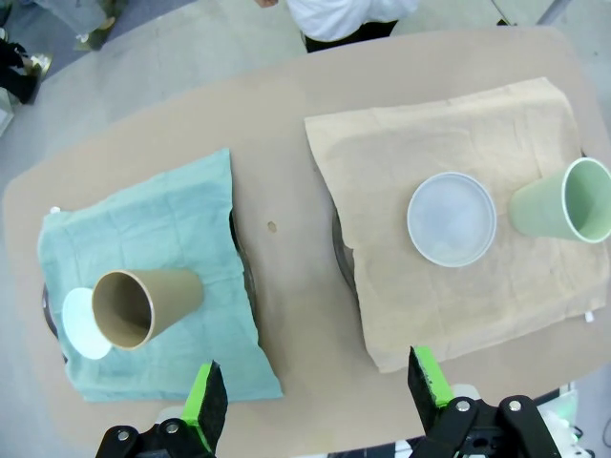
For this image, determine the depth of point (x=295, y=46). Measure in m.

1.272 m

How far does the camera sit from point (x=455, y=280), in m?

0.445 m

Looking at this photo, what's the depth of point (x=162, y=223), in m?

0.456 m

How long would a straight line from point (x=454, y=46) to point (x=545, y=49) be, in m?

0.202 m

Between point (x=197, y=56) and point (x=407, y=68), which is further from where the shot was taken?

point (x=197, y=56)

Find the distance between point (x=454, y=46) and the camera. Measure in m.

0.454 m

